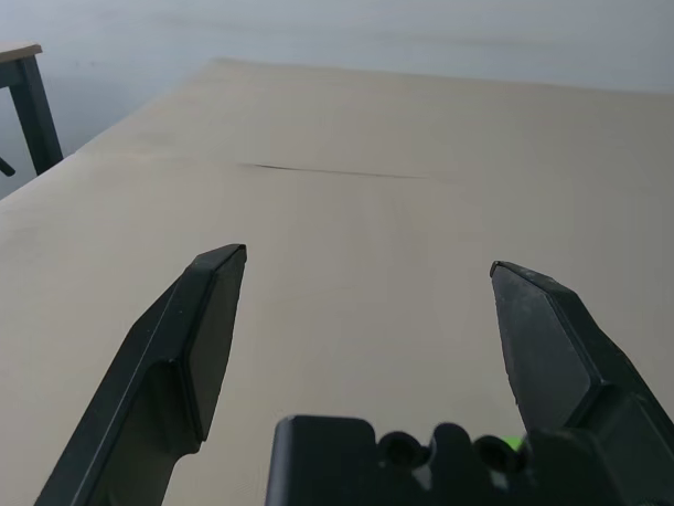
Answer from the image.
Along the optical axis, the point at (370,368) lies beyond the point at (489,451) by 15.2 cm.
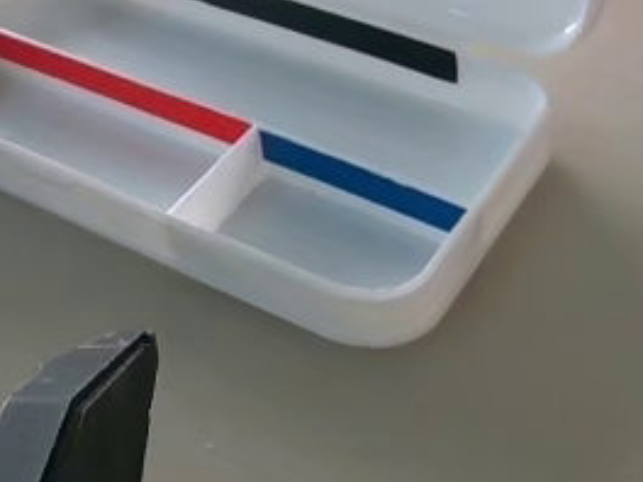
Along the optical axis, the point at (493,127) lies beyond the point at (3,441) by 14.4 cm.
